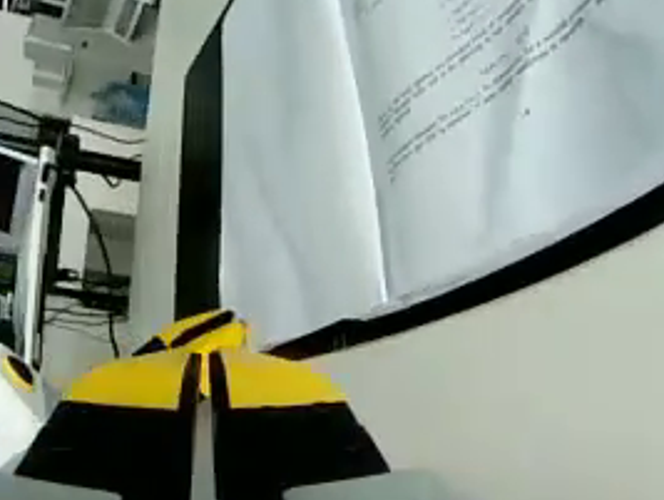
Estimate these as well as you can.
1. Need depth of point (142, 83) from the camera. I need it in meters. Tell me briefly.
3.686 m.
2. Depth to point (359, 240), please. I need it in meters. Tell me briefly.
Roughly 0.223 m.
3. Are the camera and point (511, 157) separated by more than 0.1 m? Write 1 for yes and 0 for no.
1
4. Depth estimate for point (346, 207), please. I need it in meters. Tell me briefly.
0.234 m, roughly.
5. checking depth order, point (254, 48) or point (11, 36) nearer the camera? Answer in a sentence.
That would be point (254, 48).
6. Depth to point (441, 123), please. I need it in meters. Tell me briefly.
0.183 m.
